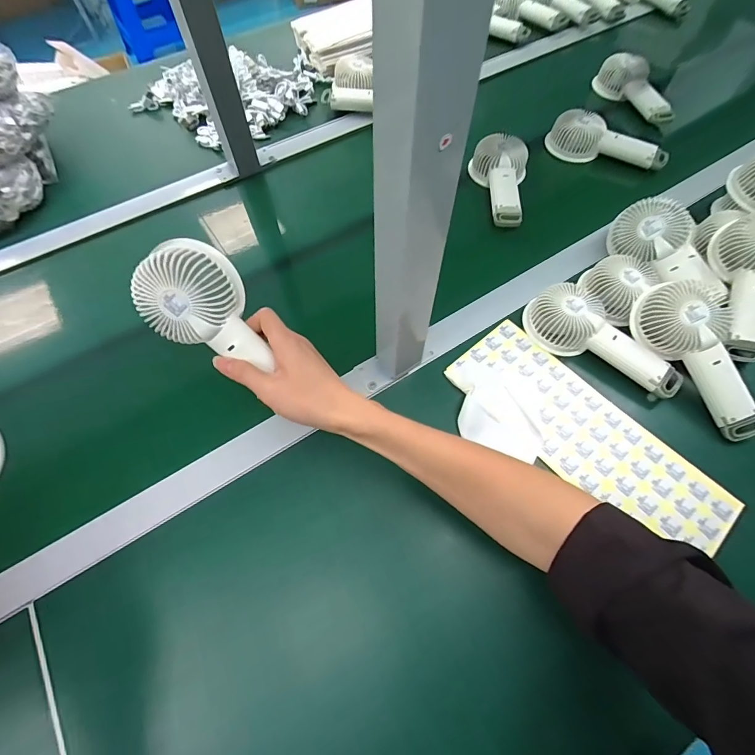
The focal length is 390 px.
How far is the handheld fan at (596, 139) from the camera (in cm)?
63.9
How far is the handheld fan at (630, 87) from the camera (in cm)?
70.0
